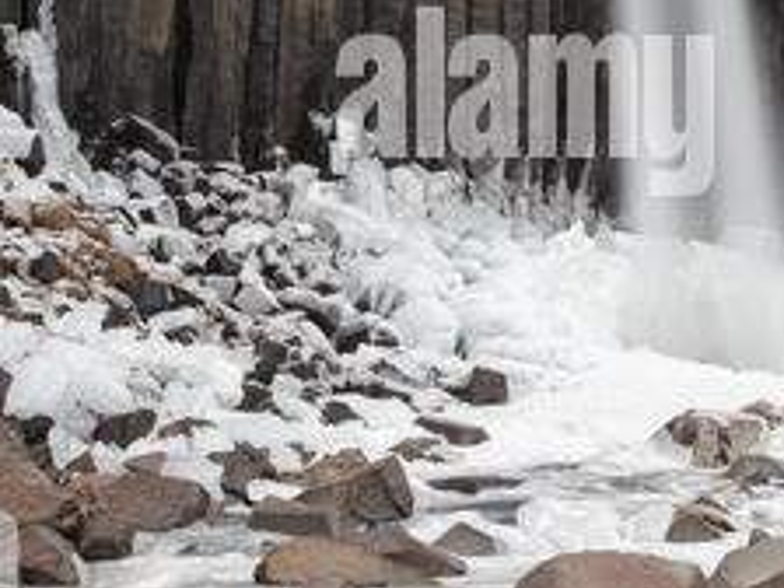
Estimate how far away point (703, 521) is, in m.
6.691
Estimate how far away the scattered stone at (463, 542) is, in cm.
664.6
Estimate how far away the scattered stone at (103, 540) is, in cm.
629.9
